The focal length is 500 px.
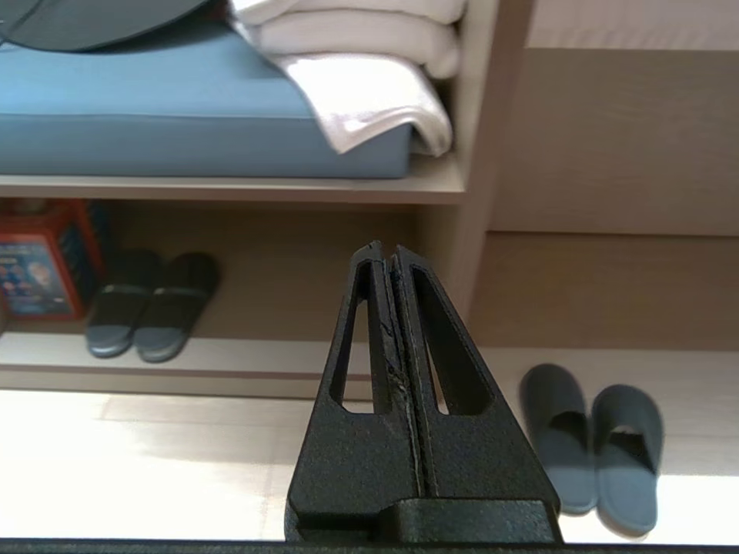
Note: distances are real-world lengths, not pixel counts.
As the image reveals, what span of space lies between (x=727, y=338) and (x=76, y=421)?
4.086 feet

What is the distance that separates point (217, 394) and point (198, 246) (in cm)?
35.5

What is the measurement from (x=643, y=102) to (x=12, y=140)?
1133 millimetres

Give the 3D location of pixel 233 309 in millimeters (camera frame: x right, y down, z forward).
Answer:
(-260, 62, 943)

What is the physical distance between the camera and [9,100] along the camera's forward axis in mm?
590

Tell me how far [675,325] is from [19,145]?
1.184 meters

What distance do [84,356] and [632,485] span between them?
916mm

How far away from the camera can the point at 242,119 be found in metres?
0.593

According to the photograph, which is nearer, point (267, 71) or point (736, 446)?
point (267, 71)

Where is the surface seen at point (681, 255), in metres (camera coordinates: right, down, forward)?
(0.743, -0.051, 1.208)

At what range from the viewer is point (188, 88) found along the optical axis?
61.7 cm

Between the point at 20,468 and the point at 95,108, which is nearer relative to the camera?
the point at 95,108

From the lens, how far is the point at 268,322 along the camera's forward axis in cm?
91.9

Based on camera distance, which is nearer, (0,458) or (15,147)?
(15,147)

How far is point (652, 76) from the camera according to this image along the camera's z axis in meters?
1.026

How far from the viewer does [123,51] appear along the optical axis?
70.1 centimetres

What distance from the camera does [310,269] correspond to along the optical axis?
3.382 ft

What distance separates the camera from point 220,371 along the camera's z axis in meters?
0.839

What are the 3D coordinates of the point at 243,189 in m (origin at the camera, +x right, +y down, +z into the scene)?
(-0.158, -0.110, 0.619)

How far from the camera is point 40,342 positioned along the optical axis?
86.3cm

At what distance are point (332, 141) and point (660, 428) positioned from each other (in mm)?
716
